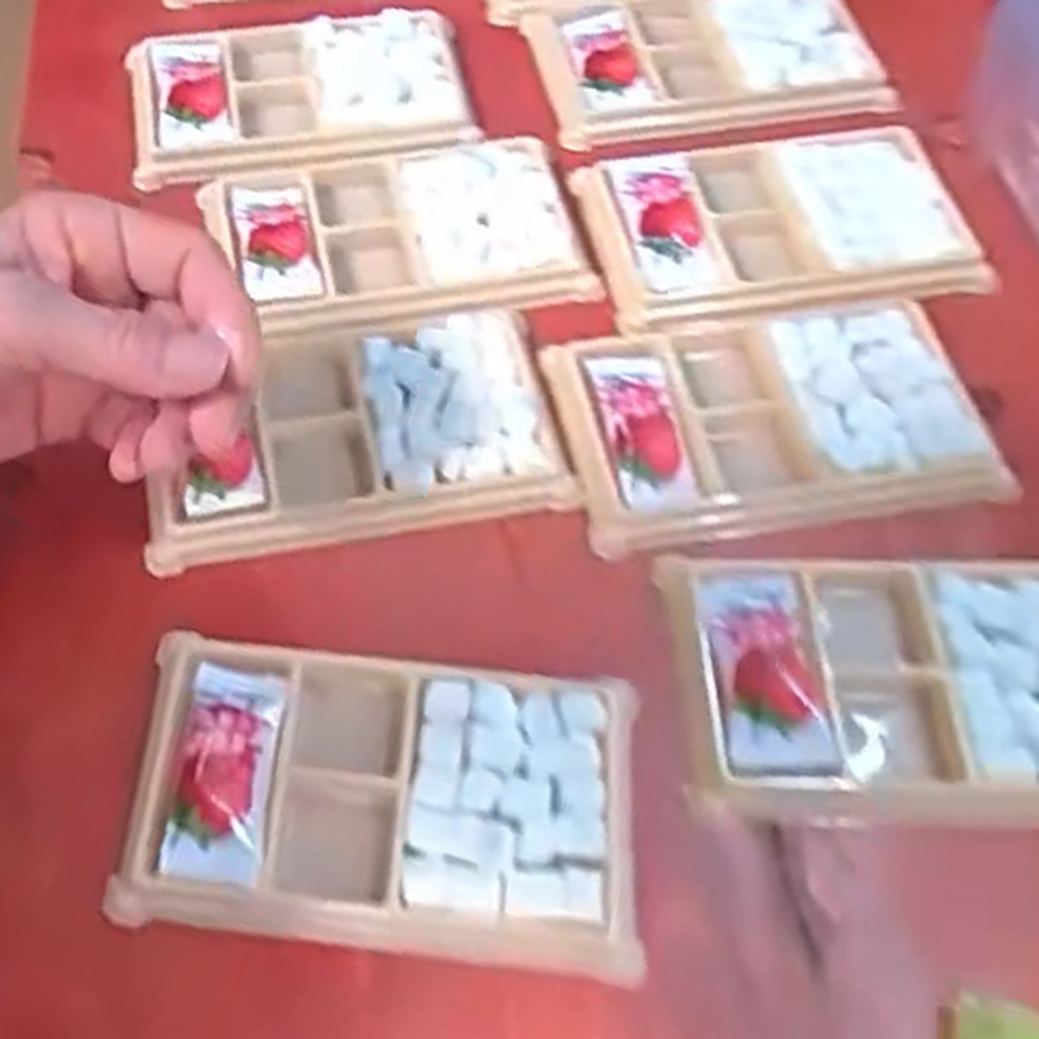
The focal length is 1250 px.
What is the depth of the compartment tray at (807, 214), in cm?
45.8
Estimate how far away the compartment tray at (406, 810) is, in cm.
34.0
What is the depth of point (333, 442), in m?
0.405
